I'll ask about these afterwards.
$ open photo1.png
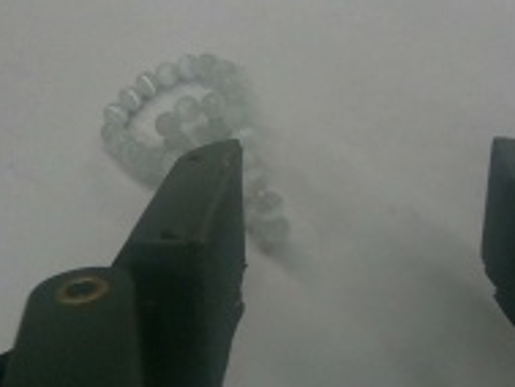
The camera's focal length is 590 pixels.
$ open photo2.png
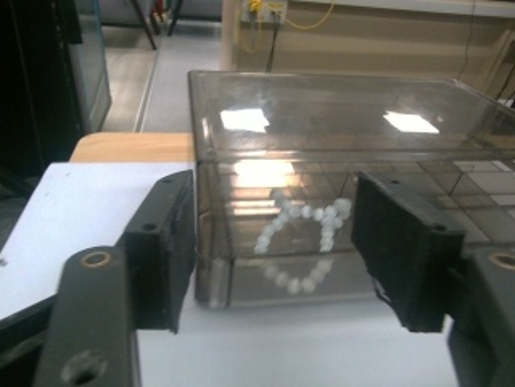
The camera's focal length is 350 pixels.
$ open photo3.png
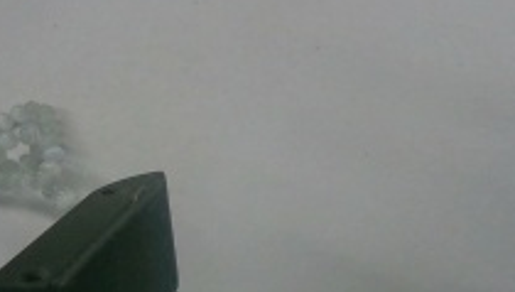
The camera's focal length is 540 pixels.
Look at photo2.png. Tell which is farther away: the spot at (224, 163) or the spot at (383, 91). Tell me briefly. I'd go with the spot at (383, 91).
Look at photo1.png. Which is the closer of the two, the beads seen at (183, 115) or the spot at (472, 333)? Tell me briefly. The spot at (472, 333) is nearer.
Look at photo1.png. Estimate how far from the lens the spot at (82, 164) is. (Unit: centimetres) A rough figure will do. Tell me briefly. Around 15cm.
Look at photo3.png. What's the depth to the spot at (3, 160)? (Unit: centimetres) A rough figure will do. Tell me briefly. Somewhere near 19cm.
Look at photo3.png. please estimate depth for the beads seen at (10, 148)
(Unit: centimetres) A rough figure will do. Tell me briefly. Somewhere near 19cm.
